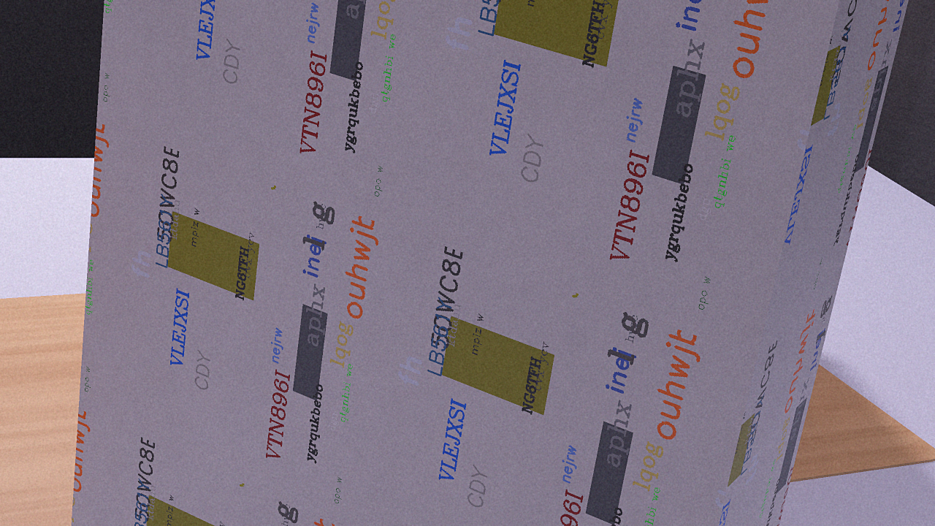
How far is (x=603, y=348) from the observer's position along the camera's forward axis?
383 mm

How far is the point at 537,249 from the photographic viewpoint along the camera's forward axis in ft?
1.26

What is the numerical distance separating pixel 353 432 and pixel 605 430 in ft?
0.23

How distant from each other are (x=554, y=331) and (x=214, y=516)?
0.13m

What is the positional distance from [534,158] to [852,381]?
16.06 inches

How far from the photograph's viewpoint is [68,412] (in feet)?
2.04

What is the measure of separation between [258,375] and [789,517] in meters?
0.27

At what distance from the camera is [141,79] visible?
43.2cm

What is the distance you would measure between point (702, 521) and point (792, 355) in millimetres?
44

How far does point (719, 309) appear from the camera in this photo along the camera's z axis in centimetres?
36.6

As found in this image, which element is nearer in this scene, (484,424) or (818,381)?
(484,424)

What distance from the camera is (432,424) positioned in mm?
414

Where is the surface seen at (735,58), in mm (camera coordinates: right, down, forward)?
(55, -42, 349)

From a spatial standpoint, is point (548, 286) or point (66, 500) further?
point (66, 500)

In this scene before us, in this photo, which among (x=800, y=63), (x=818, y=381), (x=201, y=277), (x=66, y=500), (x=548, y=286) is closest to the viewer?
(x=800, y=63)

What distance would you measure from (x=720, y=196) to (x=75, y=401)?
13.47 inches

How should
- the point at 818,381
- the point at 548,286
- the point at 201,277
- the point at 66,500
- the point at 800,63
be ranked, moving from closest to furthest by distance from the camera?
1. the point at 800,63
2. the point at 548,286
3. the point at 201,277
4. the point at 66,500
5. the point at 818,381

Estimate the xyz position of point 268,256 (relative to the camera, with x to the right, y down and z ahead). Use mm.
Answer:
(-50, -2, 426)

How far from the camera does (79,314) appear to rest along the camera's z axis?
69.7 centimetres

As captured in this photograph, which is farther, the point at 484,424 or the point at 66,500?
the point at 66,500

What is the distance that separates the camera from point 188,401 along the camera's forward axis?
0.45 meters

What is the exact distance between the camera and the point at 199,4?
1.366ft

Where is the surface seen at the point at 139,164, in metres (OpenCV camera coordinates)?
(-0.085, -0.026, 0.440)
